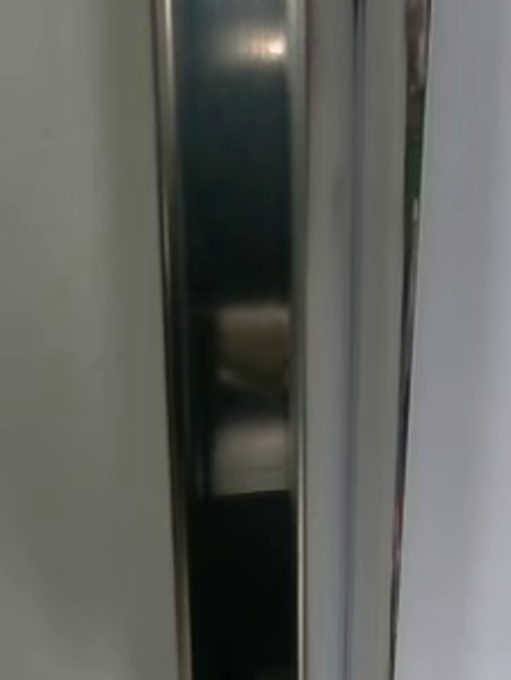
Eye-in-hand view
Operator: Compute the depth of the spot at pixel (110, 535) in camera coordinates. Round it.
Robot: 0.11 m.
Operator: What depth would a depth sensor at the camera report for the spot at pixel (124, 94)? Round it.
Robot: 0.10 m.
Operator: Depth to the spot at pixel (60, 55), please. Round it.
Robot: 0.10 m.
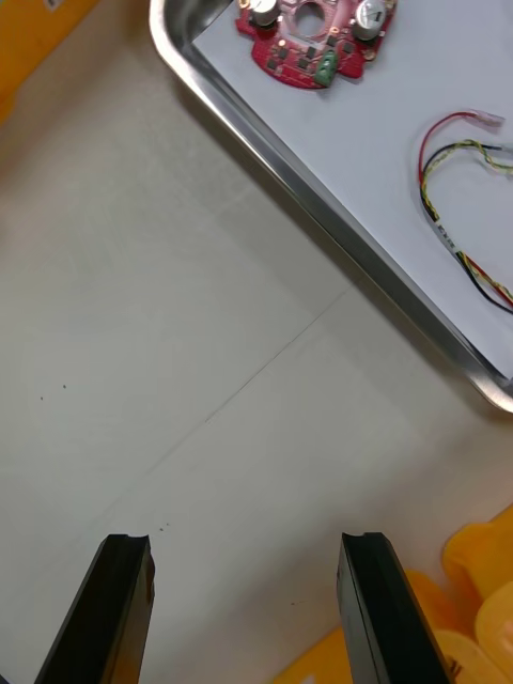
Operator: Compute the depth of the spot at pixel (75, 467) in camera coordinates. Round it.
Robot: 0.30 m.
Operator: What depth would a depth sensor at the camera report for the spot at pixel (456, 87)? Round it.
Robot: 0.26 m.
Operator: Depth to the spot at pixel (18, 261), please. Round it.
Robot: 0.29 m.
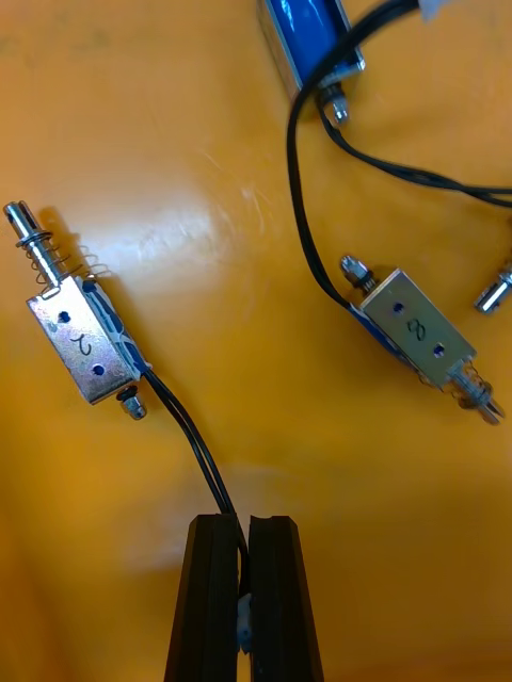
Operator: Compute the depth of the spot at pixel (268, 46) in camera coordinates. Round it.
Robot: 0.11 m.
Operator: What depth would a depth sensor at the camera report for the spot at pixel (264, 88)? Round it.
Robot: 0.11 m.
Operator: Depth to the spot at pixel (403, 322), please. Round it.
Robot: 0.10 m.
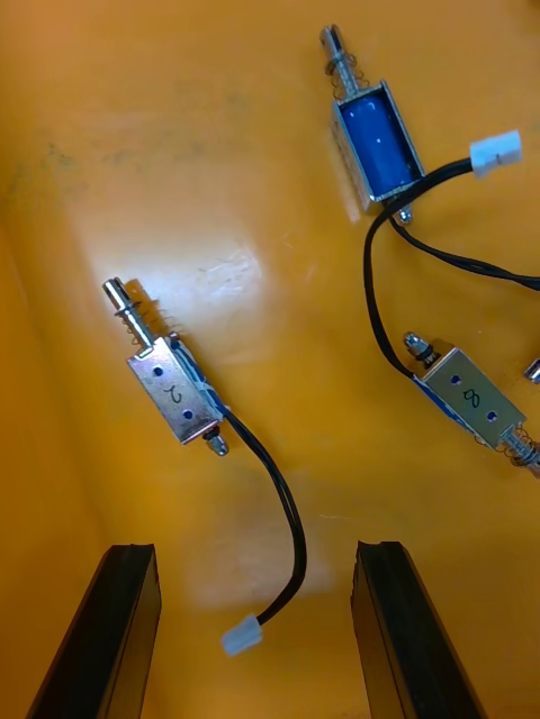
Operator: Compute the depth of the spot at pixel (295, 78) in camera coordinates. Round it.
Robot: 0.13 m.
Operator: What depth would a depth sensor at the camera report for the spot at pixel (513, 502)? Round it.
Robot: 0.14 m.
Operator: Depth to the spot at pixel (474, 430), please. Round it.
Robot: 0.12 m.
